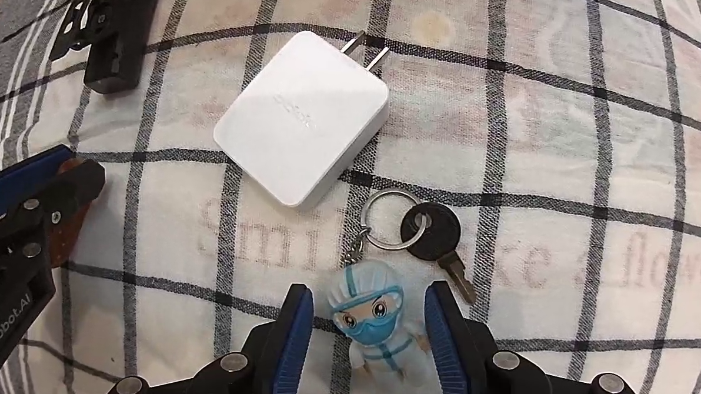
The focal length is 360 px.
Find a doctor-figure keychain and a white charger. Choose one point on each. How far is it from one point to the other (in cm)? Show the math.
Doctor-figure keychain: at (381, 331), depth ~ 10.7 cm
White charger: at (303, 124), depth ~ 11.8 cm
Gap in the image plane ~ 7.1 cm
Depth gap = 11.8 - 10.7 = 1.1 cm
Straight-line distance = sqrt(gap in the image plane**2 + depth gap**2) = sqrt(7.1**2 + 1.1**2) = 7.2 cm
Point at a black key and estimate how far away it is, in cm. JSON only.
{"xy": [436, 237], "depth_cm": 12.8}
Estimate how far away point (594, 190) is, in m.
0.13
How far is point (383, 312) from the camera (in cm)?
10.7
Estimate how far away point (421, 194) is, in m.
0.14
